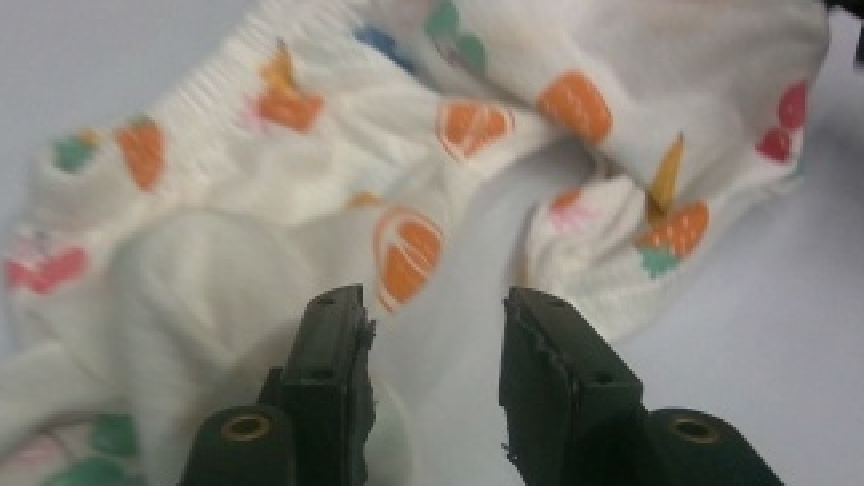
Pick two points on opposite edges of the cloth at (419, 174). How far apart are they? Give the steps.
Physical size ≈ 26.5 cm
Edges: (16, 309), (826, 40)
Apparent size = √((826 - 16)² + (309 - 40)²) = 853 px
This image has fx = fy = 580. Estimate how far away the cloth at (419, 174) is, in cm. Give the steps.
Distance = focal length · physical size / apparent size = 580 · 26.5 / 853 = 18.0 cm
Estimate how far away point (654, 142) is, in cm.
20.3
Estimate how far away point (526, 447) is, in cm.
9.1
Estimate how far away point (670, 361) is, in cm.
19.2
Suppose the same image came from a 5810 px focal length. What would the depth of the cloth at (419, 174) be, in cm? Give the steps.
Distance = focal length · physical size / apparent size = 5810 · 26.5 / 853 = 180.5 cm
